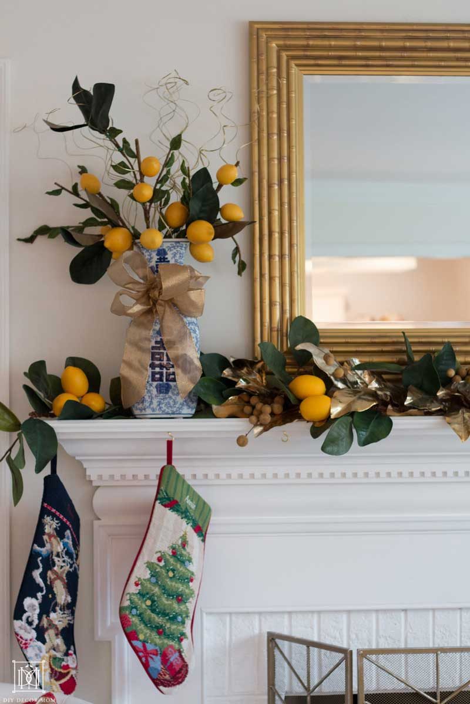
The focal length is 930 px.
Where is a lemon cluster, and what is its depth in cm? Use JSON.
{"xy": [77, 391], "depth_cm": 203.1}
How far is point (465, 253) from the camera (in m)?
2.17
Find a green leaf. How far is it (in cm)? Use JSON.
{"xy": [40, 441], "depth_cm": 194.6}
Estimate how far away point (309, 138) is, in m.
2.17
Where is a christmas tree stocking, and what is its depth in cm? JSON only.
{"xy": [166, 583], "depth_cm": 194.5}
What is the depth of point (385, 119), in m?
2.17
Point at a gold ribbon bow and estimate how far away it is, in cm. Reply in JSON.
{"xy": [170, 314], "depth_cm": 198.9}
